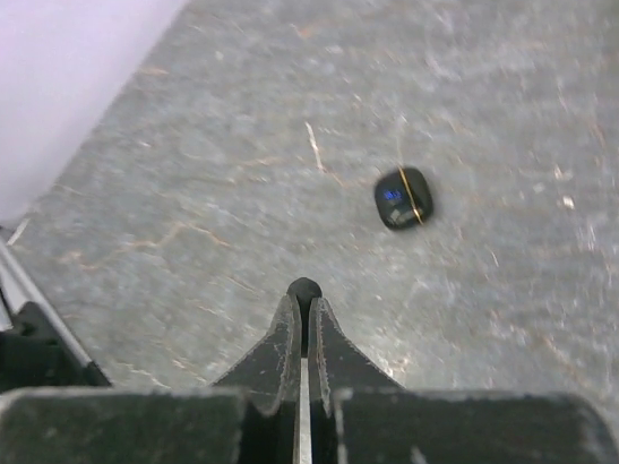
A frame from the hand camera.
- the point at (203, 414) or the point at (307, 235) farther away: The point at (307, 235).
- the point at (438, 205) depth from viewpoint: 36 cm.
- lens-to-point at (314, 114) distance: 46 cm.
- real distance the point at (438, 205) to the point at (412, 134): 8 cm.
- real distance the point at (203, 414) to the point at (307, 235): 37 cm.
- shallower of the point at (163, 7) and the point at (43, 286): The point at (43, 286).
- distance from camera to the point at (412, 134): 40 cm.
